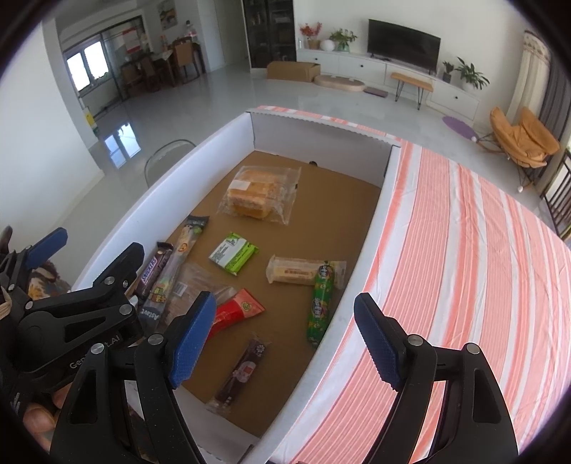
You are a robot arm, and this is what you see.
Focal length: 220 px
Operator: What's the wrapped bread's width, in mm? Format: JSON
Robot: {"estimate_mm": 105}
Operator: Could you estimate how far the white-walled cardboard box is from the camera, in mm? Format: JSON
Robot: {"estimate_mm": 298}
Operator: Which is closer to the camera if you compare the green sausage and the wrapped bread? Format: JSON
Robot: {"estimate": "green sausage"}
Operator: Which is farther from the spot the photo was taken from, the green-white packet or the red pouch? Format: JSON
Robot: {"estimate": "green-white packet"}
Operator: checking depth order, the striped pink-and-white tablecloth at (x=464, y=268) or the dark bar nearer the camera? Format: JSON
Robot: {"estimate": "dark bar"}
